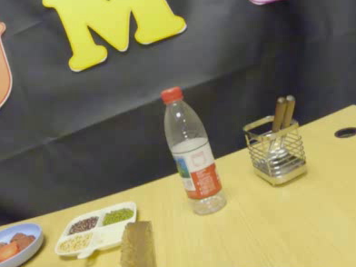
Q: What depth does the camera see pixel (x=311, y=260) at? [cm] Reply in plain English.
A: Pixel (x=311, y=260) is at a depth of 26.8 cm.
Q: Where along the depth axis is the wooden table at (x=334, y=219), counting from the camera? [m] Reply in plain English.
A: The range from the camera to the wooden table at (x=334, y=219) is 0.327 m.
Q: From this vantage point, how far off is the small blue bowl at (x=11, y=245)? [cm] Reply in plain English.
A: The small blue bowl at (x=11, y=245) is at a depth of 48.3 cm.
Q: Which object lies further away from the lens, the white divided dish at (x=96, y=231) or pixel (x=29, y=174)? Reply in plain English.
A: Between the white divided dish at (x=96, y=231) and pixel (x=29, y=174), the greater distance from the camera belongs to pixel (x=29, y=174).
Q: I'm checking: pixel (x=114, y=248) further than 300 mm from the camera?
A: Yes
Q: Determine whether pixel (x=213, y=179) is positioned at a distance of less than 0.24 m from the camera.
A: No
